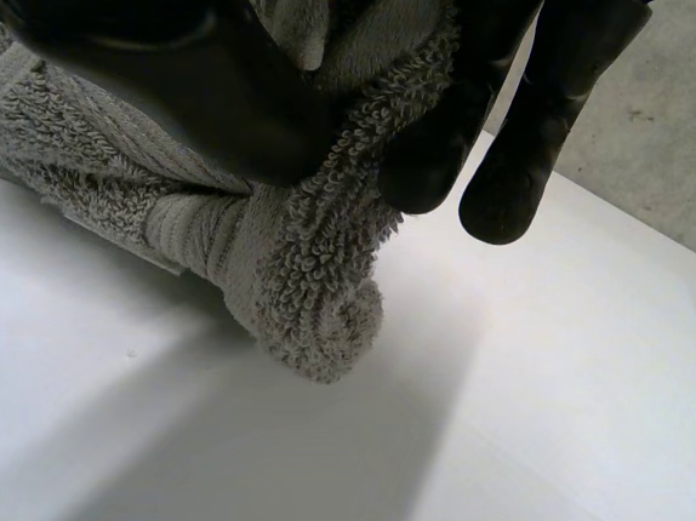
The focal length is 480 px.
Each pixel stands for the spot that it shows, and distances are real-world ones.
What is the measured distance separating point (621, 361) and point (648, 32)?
0.47 meters

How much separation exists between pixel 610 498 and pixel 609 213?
0.46 metres

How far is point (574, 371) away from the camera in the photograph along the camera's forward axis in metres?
0.24

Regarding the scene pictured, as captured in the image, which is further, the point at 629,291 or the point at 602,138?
the point at 602,138

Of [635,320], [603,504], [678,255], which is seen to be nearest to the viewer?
[603,504]

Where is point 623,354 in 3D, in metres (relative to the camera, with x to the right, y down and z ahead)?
(0.159, 0.054, 0.276)

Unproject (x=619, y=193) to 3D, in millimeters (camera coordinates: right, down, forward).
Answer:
(352, -88, 615)

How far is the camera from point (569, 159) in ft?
2.05

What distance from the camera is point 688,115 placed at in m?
0.55

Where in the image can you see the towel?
(302, 287)

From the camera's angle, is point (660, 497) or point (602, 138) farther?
point (602, 138)

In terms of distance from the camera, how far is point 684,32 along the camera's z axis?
528 mm

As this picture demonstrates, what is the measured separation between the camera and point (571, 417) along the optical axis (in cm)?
21.1

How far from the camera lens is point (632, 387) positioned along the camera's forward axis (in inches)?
9.88

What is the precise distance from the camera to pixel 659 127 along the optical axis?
1.871 feet

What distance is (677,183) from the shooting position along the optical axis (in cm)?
58.3

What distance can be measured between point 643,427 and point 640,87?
49.0 cm
